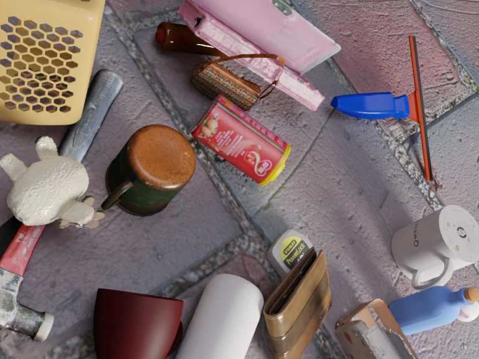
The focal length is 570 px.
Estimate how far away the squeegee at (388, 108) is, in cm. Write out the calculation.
Endpoints: (409, 36), (430, 180)
Real size ≈ 23.9 cm
Size in pixels = √((430 - 409)² + (180 - 36)²) = 146 px
Distance from the camera = focal length × real size / size in pixels = 570 × 23.9 / 146 = 93.3 cm
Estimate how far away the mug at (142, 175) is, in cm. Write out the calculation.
Endpoints: (106, 171), (194, 171)
Real size ≈ 10.0 cm
Size in pixels = 194 - 106 = 88 px
Distance from the camera = focal length × real size / size in pixels = 570 × 10.0 / 88 = 64.8 cm
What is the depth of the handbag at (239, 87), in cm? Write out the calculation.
Endpoints: (190, 82), (278, 82)
Real size ≈ 11.1 cm
Size in pixels = 278 - 190 = 88 px
Distance from the camera = focal length × real size / size in pixels = 570 × 11.1 / 88 = 71.9 cm
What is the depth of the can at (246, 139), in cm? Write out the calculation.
Endpoints: (204, 113), (281, 170)
Real size ≈ 12.7 cm
Size in pixels = √((281 - 204)² + (170 - 113)²) = 96 px
Distance from the camera = focal length × real size / size in pixels = 570 × 12.7 / 96 = 75.4 cm
